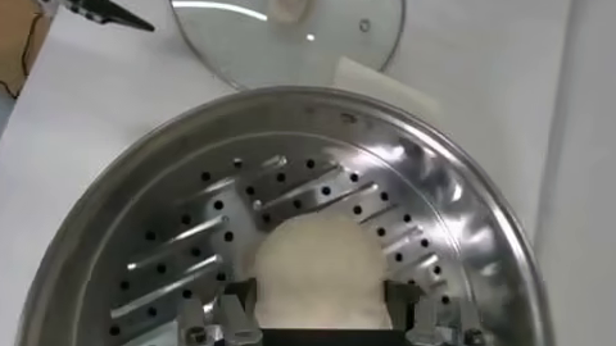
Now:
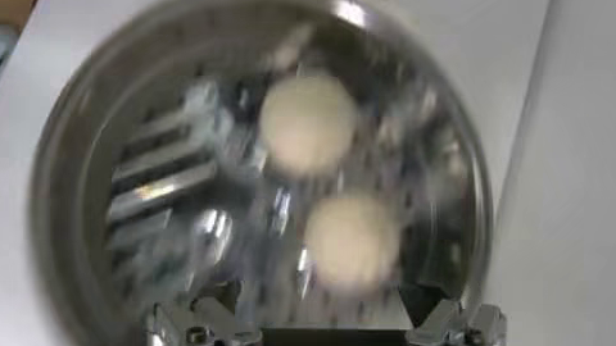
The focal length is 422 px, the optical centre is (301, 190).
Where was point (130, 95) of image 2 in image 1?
[127, 214]
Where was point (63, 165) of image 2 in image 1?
[52, 322]
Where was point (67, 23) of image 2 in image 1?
[55, 108]
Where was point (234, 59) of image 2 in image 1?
[242, 159]
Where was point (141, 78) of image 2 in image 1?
[139, 194]
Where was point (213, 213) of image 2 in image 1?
hidden
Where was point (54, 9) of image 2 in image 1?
[41, 94]
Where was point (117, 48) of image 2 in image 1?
[111, 181]
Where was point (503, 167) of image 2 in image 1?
[529, 227]
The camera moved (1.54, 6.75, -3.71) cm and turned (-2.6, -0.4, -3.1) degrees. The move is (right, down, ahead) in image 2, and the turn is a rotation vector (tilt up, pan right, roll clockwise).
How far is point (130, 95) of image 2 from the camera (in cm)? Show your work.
Same point in image 1: (127, 214)
Lens distortion: small
Corrected for the turn = (127, 214) rotated by (2.6, 0.4, 3.1) degrees = (130, 185)
Parallax in y = 185 - 95 = 90 px
Pixels from centre = 185 - 190 = -5 px
Depth = (focal length × move down - pixels from centre × move ahead) / parallax = (422 × 6.75 - (-5) × (-3.71)) / 90 = (2848.5 - 18.55) / 90 = 2829.95 / 90 = 31.4 cm
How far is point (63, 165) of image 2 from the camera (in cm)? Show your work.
Same point in image 1: (52, 322)
Lens distortion: small
Corrected for the turn = (52, 322) rotated by (2.6, 0.4, 3.1) degrees = (53, 288)
Parallax in y = 288 - 165 = 123 px
Pixels from centre = 288 - 190 = 98 px
Depth = (focal length × move down - pixels from centre × move ahead) / parallax = (422 × 6.75 - 98 × (-3.71)) / 123 = (2848.5 - (-363.58)) / 123 = 3212.08 / 123 = 26.1 cm
